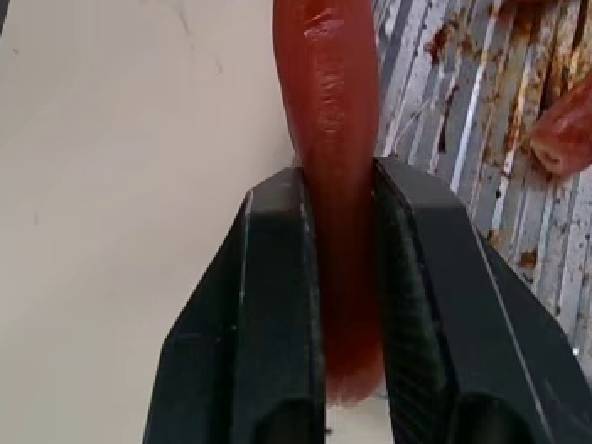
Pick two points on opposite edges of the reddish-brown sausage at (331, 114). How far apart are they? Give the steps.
Real span ≈ 1.2 cm
Edge pixels: (289, 118), (379, 110)
Apparent span = √((379 - 289)² + (118 - 110)²) = 90 px
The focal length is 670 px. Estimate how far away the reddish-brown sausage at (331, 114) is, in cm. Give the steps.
Distance = focal length × real span / apparent span = 670 × 1.2 / 90 = 8.9 cm
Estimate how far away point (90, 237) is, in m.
0.167
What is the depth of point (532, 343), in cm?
6.2
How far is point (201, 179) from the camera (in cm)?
17.5
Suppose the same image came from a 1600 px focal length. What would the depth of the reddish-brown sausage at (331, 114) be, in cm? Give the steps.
Distance = focal length × real span / apparent span = 1600 × 1.2 / 90 = 21.3 cm
